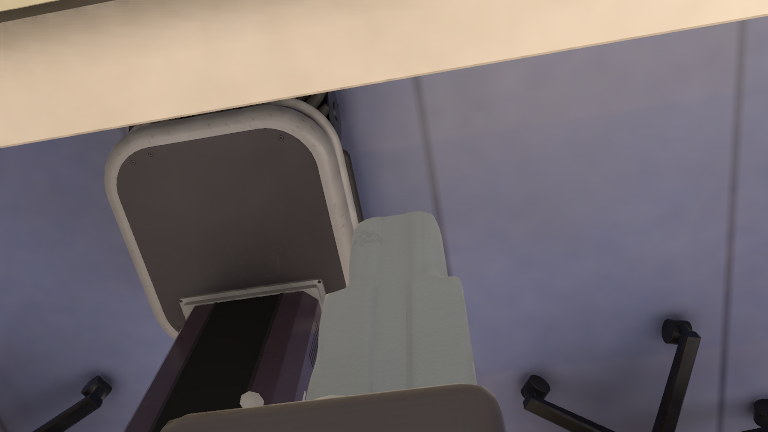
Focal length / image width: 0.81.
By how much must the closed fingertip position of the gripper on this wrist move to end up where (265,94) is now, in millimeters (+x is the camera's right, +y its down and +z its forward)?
(-92, -101, 306)

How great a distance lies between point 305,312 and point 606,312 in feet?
2.388

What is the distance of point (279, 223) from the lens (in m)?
1.072

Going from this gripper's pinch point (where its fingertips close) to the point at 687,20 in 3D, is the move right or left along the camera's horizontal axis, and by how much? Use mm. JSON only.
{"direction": "right", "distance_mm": 203}

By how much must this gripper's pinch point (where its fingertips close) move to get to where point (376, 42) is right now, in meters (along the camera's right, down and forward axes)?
(-0.010, -0.134, 0.287)

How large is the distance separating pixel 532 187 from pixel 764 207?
18.85 inches

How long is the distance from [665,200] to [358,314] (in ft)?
4.311

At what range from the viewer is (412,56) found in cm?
44.8

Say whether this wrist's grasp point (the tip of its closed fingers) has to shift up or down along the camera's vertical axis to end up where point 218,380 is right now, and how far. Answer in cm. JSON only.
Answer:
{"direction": "down", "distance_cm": 22.8}

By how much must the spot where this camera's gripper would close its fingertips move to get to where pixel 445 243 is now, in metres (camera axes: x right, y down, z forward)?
(0.128, 0.048, 1.196)

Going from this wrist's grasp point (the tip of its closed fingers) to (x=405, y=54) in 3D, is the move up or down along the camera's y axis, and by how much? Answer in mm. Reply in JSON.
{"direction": "up", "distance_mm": 127}

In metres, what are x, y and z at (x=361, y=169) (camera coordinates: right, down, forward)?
(-0.046, -0.095, 1.289)

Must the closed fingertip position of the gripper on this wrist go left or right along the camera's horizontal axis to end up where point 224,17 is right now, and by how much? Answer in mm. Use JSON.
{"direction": "left", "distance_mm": 117}

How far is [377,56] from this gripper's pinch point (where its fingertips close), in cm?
31.7

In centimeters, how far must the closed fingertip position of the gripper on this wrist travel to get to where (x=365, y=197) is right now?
115.9

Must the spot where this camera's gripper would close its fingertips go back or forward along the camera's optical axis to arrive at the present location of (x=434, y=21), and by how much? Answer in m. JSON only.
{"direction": "forward", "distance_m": 0.279}

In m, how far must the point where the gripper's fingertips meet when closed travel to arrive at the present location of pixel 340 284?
0.972

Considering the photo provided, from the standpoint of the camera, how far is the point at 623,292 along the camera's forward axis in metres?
1.390

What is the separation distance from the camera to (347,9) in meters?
0.436

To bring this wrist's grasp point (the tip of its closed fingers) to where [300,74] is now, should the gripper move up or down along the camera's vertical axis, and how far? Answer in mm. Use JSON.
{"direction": "up", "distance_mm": 114}
